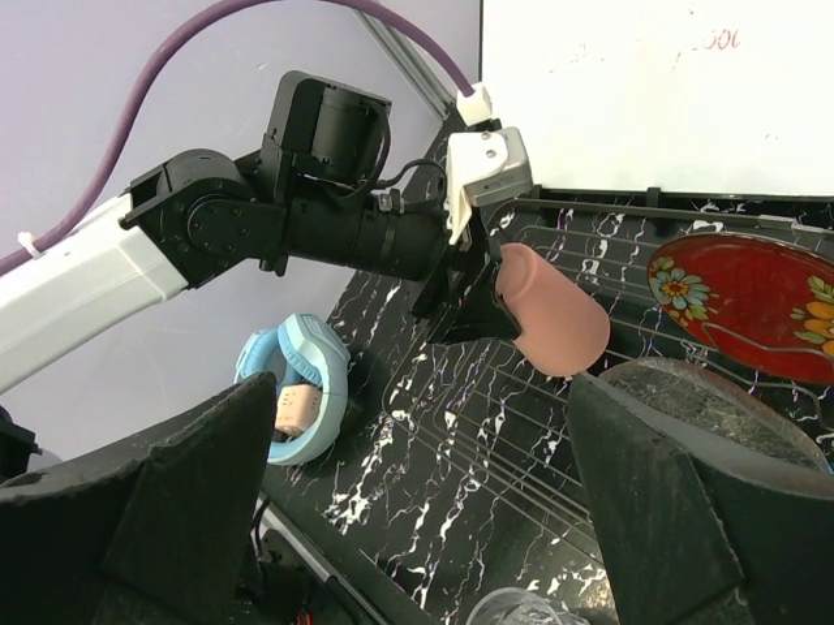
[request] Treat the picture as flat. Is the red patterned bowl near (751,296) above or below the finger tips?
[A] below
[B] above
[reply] B
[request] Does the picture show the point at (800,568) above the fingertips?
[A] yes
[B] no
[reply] B
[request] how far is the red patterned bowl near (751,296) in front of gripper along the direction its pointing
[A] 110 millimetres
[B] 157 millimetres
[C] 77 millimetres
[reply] B
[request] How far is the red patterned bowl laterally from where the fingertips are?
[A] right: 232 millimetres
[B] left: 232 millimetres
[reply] A
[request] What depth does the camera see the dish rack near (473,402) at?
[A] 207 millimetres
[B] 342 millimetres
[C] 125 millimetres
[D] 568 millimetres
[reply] D
